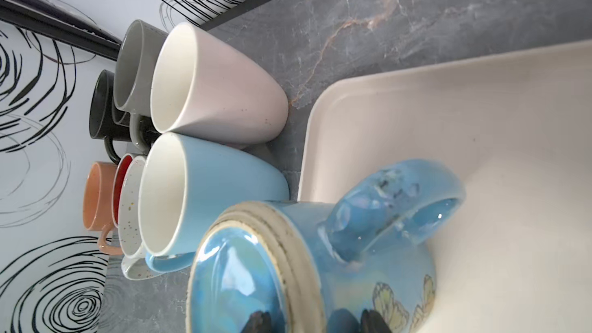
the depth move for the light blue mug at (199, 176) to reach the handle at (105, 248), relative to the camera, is farther
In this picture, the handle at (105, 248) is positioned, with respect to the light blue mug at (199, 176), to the left.
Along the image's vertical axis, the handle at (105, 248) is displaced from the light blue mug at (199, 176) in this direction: down.
